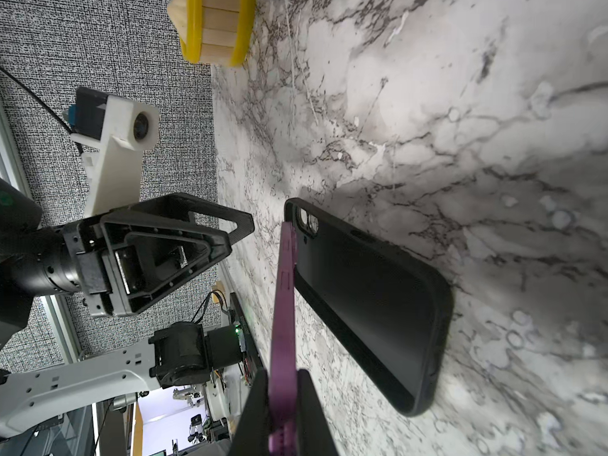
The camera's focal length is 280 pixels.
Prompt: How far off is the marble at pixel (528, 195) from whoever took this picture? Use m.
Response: Around 0.09 metres.

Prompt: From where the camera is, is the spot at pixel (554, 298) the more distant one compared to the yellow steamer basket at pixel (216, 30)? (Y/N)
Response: N.

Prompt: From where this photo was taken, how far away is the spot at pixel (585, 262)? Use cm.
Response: Around 8 centimetres.

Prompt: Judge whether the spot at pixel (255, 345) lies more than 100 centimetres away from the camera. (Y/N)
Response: N.

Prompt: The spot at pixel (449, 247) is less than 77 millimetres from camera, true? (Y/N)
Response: N.

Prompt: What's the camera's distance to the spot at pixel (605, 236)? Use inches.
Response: Around 3 inches.

